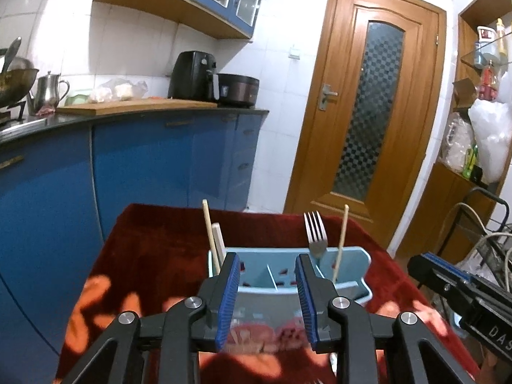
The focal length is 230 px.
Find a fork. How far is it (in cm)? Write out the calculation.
Location: (314, 227)
Edges: (312, 212), (320, 259)
Apparent span = √((320 − 312)² + (259 − 212)²) = 48 px
Physical span ≈ 5.8 cm
Depth = focal length × physical span / apparent span = 230 × 5.8 / 48 = 27.8 cm
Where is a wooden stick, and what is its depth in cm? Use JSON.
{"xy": [336, 268], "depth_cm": 26.7}
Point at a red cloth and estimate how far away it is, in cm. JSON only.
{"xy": [151, 263], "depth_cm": 31.5}
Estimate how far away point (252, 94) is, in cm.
136.0
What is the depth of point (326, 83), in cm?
132.9
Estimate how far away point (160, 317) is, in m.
0.071
